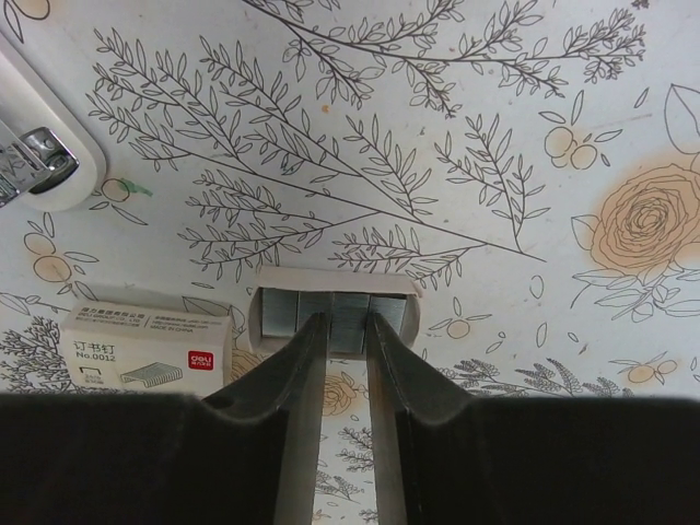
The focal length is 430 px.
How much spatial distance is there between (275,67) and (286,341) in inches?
3.93

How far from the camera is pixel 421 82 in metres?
0.122

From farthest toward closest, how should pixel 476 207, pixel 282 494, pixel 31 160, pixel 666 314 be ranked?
pixel 666 314
pixel 476 207
pixel 31 160
pixel 282 494

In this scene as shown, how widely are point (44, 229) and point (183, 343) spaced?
6.0cm

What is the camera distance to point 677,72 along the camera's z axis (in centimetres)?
12.3

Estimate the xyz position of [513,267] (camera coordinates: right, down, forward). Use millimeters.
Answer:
(59, 0, 156)

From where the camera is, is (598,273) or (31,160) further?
(598,273)

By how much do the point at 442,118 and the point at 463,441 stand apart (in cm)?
11.3

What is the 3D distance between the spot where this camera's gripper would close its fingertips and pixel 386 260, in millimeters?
26

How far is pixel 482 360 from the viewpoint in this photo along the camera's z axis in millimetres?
179

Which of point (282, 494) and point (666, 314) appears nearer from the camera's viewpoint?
point (282, 494)

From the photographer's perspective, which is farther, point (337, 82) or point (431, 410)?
point (337, 82)

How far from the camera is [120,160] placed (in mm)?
131

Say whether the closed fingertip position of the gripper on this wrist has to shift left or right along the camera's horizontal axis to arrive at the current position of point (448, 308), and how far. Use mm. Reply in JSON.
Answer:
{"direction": "right", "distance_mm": 39}

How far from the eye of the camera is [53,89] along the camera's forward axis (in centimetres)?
12.0

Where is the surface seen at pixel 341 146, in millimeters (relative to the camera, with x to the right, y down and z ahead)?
(-3, -37, 131)

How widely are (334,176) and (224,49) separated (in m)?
0.047

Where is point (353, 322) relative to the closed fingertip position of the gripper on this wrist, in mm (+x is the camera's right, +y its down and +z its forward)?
(3, 1, 13)

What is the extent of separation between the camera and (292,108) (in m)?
0.125

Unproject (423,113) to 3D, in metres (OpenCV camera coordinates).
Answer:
(0.022, -0.046, 0.127)

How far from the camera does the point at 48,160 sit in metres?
0.118

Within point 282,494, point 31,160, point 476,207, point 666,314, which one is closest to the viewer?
point 282,494

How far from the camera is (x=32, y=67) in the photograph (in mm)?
117

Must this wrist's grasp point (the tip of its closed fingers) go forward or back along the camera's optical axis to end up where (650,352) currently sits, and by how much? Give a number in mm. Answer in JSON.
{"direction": "forward", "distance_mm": 31}

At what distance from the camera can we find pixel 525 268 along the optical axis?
0.156 m

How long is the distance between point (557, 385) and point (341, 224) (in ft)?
0.406

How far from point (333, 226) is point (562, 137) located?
7.7cm
